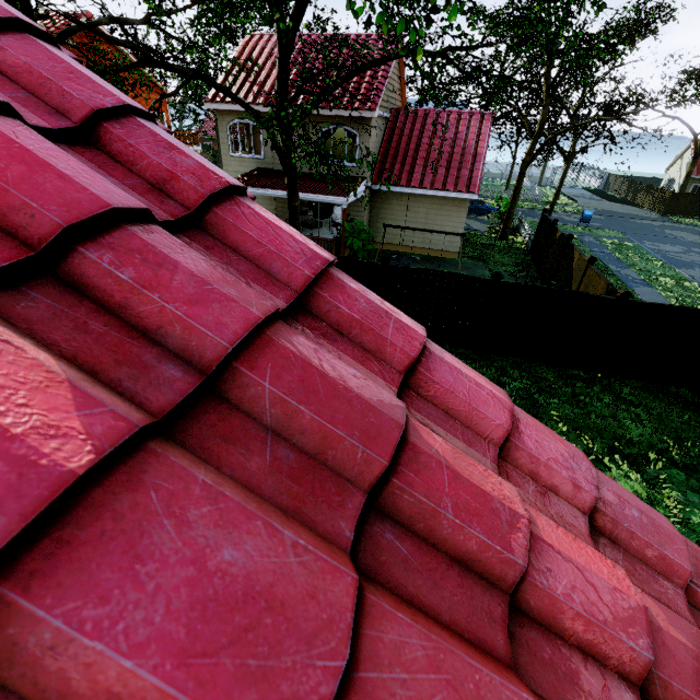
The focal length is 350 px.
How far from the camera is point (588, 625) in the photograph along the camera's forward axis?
99 cm

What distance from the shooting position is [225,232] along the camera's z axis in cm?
131

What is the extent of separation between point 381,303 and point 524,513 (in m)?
0.91

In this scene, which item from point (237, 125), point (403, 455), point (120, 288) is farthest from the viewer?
point (237, 125)

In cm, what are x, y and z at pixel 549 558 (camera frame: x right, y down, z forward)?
(60, 62, 105)

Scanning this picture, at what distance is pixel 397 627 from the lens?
690 mm

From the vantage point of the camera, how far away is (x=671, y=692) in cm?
103

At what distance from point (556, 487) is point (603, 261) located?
23.8 m

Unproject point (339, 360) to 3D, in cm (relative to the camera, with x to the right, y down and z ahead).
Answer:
(-3, 3, 113)

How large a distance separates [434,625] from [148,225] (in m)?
1.28

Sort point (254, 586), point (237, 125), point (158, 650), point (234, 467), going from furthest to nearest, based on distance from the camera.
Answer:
point (237, 125), point (234, 467), point (254, 586), point (158, 650)

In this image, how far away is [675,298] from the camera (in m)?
15.7

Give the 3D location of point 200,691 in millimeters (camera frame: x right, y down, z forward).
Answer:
(-204, 468, 479)

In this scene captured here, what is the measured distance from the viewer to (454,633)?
80 cm

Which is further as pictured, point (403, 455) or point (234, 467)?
point (403, 455)

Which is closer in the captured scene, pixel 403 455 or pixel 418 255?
pixel 403 455

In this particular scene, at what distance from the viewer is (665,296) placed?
15.8 metres

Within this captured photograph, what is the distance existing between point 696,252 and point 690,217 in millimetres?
17123

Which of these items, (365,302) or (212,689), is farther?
(365,302)

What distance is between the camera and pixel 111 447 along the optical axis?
0.58 m

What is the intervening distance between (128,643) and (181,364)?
54 centimetres

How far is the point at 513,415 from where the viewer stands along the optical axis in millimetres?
1522

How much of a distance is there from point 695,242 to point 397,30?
3244 centimetres
